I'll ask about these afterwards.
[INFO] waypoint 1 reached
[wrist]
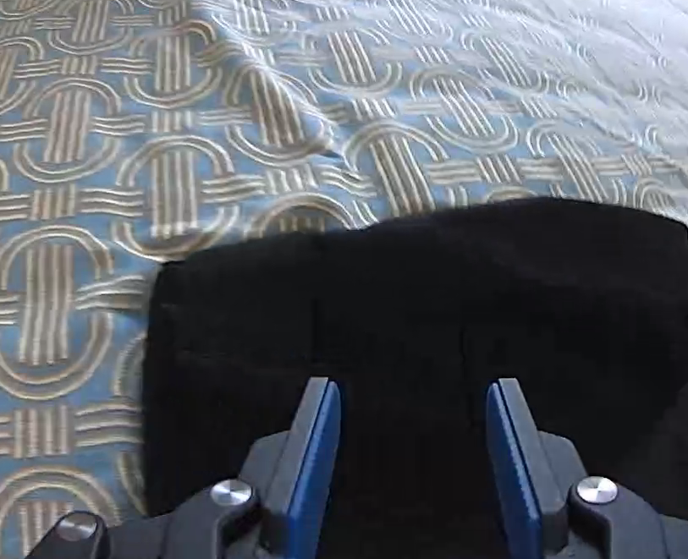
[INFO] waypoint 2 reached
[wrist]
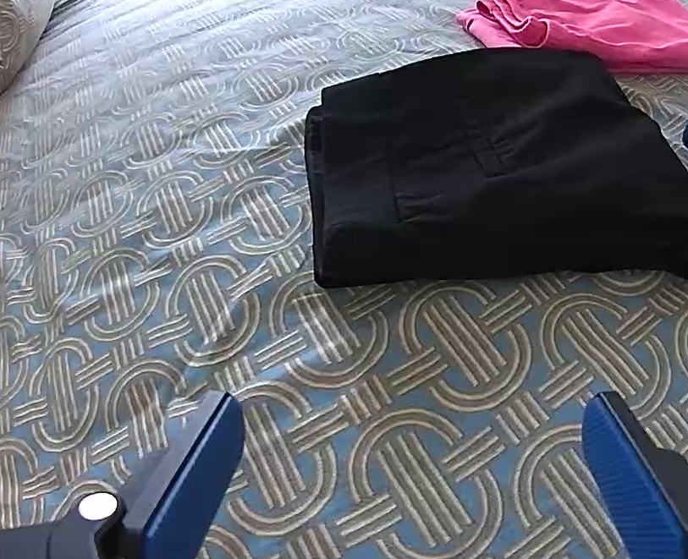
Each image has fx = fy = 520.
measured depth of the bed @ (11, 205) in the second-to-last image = 23 cm
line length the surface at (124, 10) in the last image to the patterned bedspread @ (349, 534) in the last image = 85 cm
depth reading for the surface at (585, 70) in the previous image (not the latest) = 40 cm
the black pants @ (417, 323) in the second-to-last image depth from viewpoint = 22 cm
